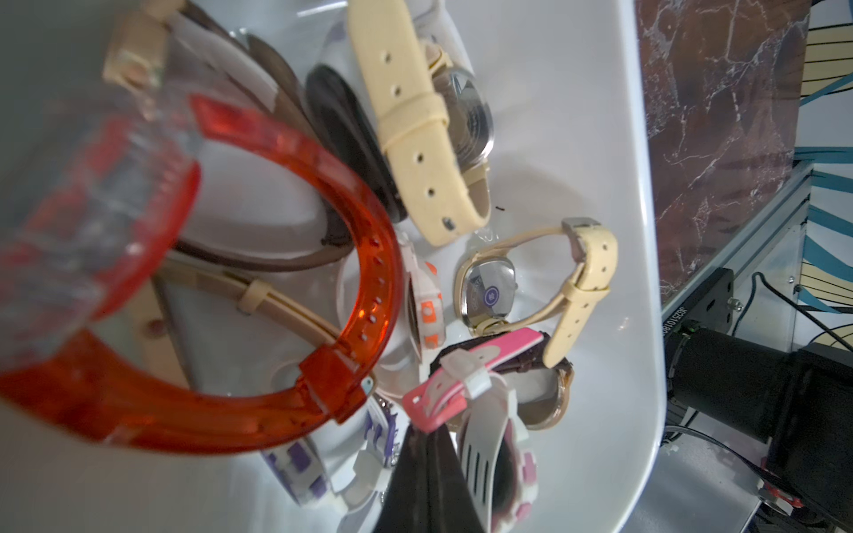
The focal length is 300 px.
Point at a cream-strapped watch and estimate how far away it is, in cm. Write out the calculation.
Pixel: (445, 198)
Edge pixels: (376, 133), (444, 100)
Apparent size = √((444 − 376)² + (133 − 100)²) = 76 px
Real size ≈ 1.6 cm
Distance = focal length × real size / apparent size = 300 × 1.6 / 76 = 6.3 cm
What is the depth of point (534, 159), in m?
0.12
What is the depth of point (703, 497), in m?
0.38
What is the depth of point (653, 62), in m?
0.19
